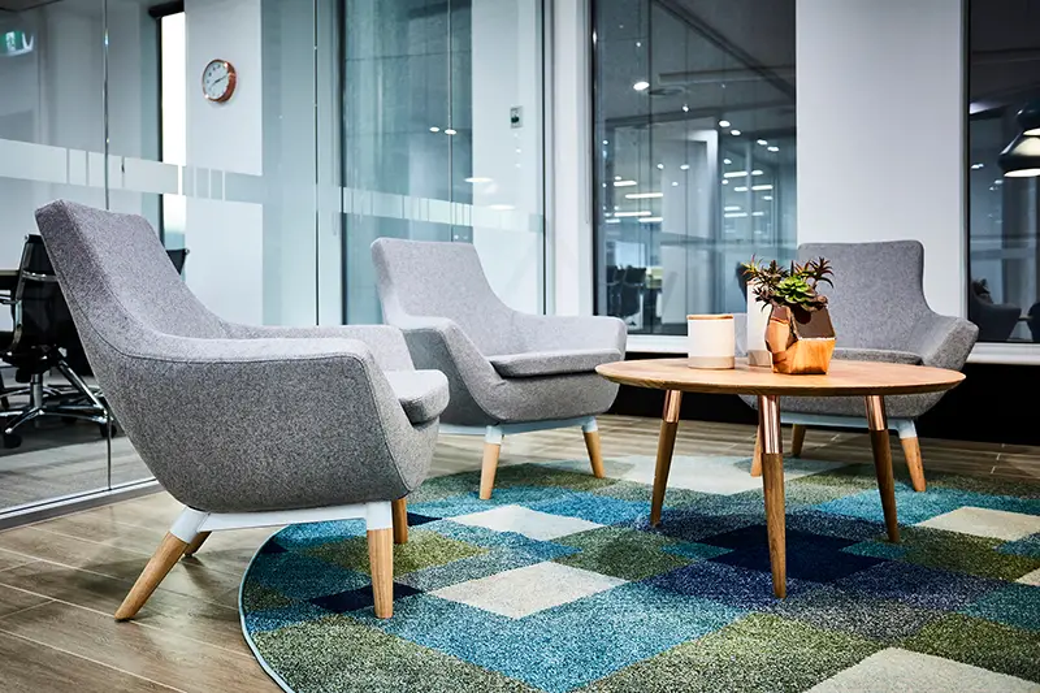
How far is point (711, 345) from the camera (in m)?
2.64
